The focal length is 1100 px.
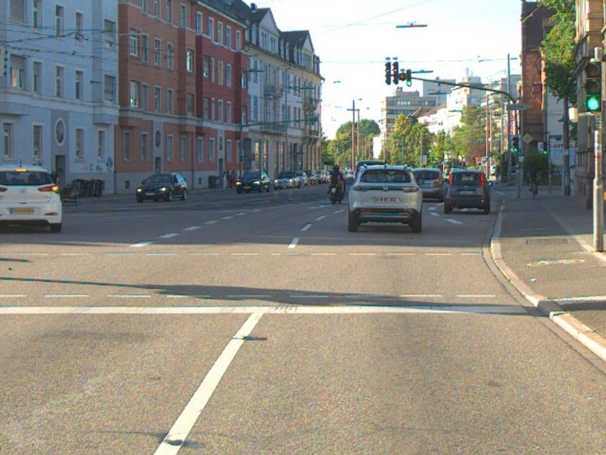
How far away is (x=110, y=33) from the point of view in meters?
71.2

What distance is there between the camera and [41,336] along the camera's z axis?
9.85 m

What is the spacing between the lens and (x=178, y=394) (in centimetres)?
747

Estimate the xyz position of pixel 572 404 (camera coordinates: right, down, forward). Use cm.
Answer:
(180, 113, 734)

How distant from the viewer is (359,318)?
11312 millimetres

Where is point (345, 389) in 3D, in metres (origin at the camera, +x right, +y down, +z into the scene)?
(0.30, 1.08, 7.77)

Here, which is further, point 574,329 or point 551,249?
point 551,249

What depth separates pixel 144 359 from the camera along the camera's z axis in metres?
8.75

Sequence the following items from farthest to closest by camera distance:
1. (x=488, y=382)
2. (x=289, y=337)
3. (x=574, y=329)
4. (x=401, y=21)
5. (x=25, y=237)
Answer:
1. (x=401, y=21)
2. (x=25, y=237)
3. (x=574, y=329)
4. (x=289, y=337)
5. (x=488, y=382)

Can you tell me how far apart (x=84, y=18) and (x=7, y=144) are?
12618 millimetres

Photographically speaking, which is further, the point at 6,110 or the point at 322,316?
the point at 6,110

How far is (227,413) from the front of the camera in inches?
272

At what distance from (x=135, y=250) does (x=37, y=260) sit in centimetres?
259

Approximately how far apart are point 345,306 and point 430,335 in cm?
214

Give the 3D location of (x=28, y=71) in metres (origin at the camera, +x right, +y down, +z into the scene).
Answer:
(-14.59, -7.94, 59.15)

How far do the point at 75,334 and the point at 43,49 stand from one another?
2156 inches

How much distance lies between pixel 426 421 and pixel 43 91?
5836cm

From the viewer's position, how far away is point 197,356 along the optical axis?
8.89 m

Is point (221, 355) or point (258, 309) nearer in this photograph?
point (221, 355)

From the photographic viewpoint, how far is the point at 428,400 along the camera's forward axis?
737 cm

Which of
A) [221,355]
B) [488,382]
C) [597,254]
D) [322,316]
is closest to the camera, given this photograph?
[488,382]

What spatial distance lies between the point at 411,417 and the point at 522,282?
331 inches

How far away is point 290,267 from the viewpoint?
16.6m
